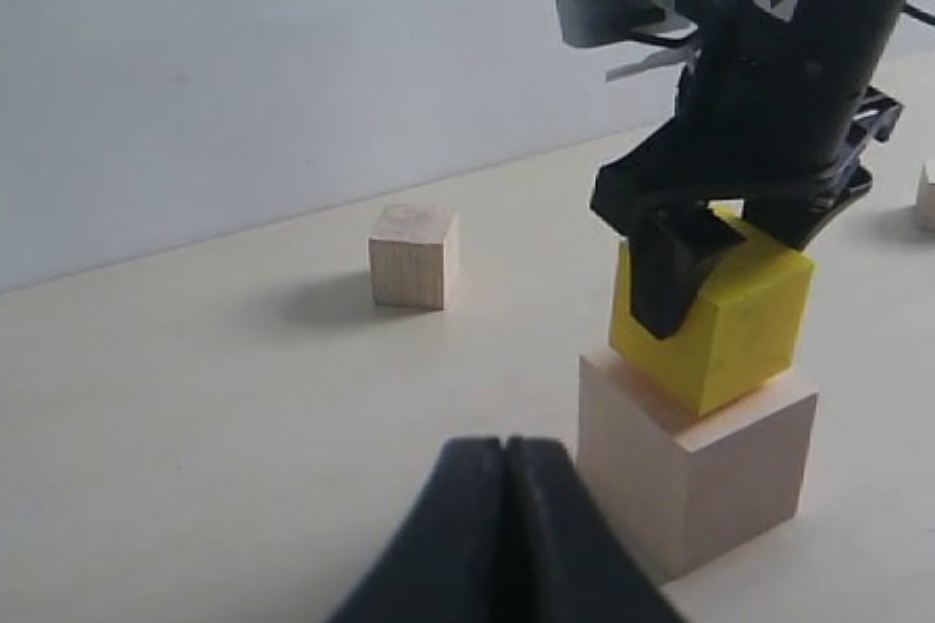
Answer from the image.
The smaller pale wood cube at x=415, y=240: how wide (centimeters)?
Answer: about 5.6cm
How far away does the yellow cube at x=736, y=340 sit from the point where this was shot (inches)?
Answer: about 16.9in
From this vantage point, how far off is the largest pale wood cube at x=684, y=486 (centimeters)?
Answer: about 44.9cm
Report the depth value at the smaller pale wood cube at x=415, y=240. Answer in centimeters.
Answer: about 64.9cm
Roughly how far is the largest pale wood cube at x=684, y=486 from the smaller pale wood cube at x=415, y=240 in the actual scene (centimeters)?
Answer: about 26.4cm
